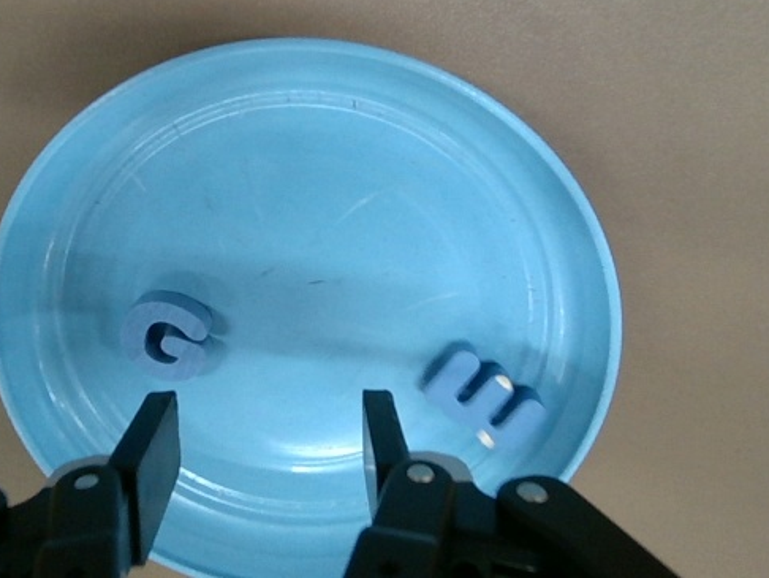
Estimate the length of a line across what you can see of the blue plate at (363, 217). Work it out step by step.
True size ≈ 19.2 cm
Edge pixels: (13, 419), (573, 182)
Size in pixels = √((573 − 13)² + (419 − 182)²) = 608 px
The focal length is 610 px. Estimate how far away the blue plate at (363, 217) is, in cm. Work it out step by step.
Depth = focal length × true size ÷ size in pixels = 610 × 19.2 ÷ 608 = 19.3 cm
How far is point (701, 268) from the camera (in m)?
0.199
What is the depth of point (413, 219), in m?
0.195
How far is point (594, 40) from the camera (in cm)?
17.9
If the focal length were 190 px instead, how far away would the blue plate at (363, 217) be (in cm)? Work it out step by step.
Depth = focal length × true size ÷ size in pixels = 190 × 19.2 ÷ 608 = 6.0 cm
